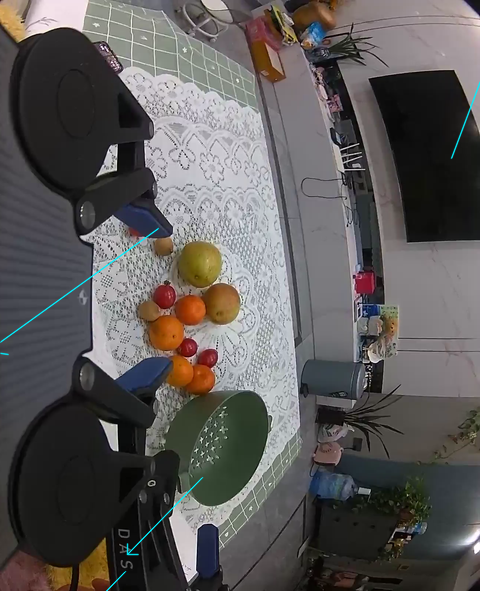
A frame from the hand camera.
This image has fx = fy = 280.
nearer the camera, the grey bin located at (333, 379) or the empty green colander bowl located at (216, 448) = The empty green colander bowl
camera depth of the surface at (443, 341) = 5.1 ft
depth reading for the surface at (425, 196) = 4.5 ft
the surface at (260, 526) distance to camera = 4.6 ft
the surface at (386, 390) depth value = 6.3 ft
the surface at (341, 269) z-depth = 5.6 ft
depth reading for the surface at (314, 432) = 6.7 ft
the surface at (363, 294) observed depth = 6.3 ft
